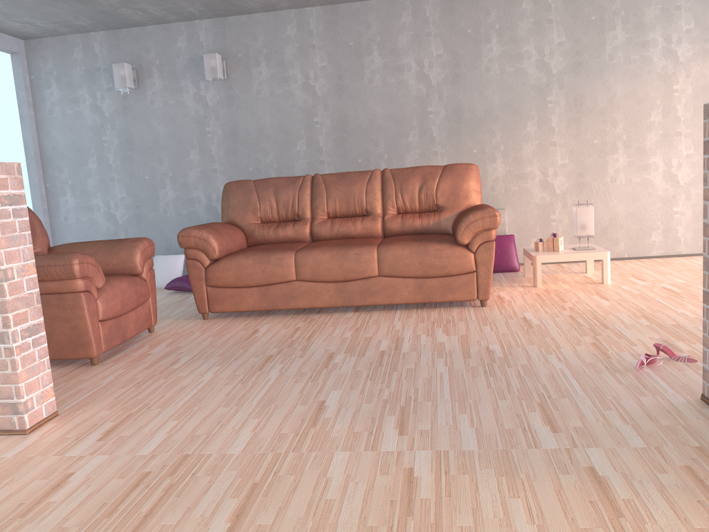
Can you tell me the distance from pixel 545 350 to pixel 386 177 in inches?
86.4

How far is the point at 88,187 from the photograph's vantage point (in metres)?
6.09

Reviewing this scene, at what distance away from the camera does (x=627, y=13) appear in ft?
17.2

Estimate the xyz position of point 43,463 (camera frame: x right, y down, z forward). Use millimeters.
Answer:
(-1076, 683, 2122)

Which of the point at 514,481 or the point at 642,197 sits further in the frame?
the point at 642,197

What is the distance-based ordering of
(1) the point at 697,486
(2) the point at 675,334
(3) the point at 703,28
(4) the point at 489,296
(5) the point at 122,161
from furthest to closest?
1. (5) the point at 122,161
2. (3) the point at 703,28
3. (4) the point at 489,296
4. (2) the point at 675,334
5. (1) the point at 697,486

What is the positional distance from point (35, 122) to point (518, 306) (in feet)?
16.4

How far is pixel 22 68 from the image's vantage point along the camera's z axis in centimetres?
591

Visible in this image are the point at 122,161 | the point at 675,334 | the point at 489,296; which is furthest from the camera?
the point at 122,161

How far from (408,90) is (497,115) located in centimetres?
83

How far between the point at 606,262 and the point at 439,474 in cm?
315

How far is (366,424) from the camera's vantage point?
2.25 metres

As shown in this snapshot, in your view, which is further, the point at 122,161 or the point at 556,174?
the point at 122,161

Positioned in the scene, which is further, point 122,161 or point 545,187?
point 122,161

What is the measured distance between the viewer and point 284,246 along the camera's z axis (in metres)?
4.39

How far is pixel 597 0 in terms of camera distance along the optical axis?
17.3 feet

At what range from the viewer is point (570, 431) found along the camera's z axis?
2.07m

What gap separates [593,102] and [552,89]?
374 mm

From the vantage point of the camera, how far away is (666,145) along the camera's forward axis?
536cm

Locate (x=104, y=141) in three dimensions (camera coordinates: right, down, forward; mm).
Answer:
(-2447, -1215, 6002)

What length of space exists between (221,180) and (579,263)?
3.42 meters

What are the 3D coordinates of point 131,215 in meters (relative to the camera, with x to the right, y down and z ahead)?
(-2.20, -0.50, 6.07)

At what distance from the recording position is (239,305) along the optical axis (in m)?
4.23
